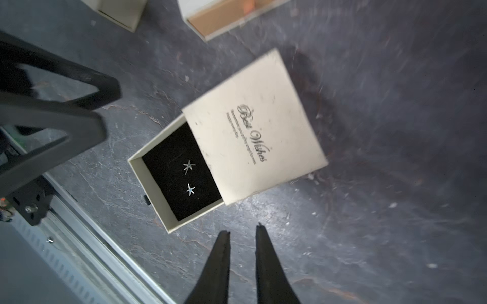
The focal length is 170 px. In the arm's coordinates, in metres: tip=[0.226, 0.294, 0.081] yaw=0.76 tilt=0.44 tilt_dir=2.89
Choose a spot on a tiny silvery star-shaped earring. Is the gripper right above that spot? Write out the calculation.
Tiny silvery star-shaped earring: at (188, 165)
Spot straight below the gripper: (258, 197)
Error right in the image ≈ -0.062 m
Error up in the image ≈ 0.029 m
Image right, in the arm's axes = (cos(yaw), sin(yaw)) = (cos(0.76), sin(0.76)) = (0.725, 0.689)
Image up, in the arm's axes = (-sin(yaw), cos(yaw)) = (-0.689, 0.725)
Move = error right × image right + error up × image up = -0.062 × (0.725, 0.689) + 0.029 × (-0.689, 0.725) = (-0.065, -0.022) m
Goal = tip + move = (0.226, 0.294) + (-0.065, -0.022) = (0.161, 0.272) m
Distance to move = √((-0.065)² + (-0.022)²) = 0.069 m
Lined up (within 0.02 m)? 0.069 ≥ 0.02, so no
